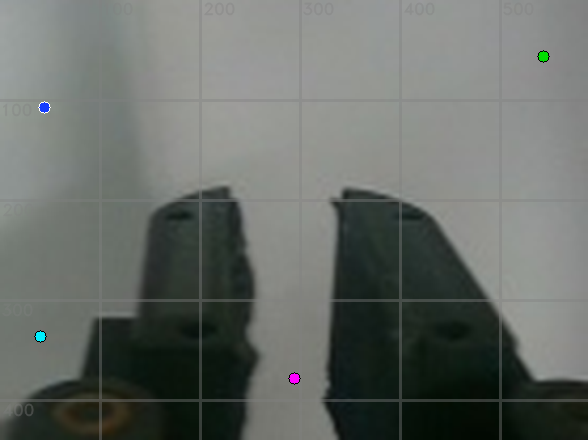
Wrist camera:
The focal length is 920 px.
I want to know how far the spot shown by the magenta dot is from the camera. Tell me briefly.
13.7 cm.
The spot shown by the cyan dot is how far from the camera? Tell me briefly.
Estimated at 13.5 cm.
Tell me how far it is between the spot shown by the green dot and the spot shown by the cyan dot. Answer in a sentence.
They're about 8.8 cm apart.
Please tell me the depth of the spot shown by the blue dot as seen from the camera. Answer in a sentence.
I'd estimate 13.9 cm.
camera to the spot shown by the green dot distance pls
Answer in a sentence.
I'd say 14.6 cm.
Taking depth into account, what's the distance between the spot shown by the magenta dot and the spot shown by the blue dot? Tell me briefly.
Roughly 5.6 cm.
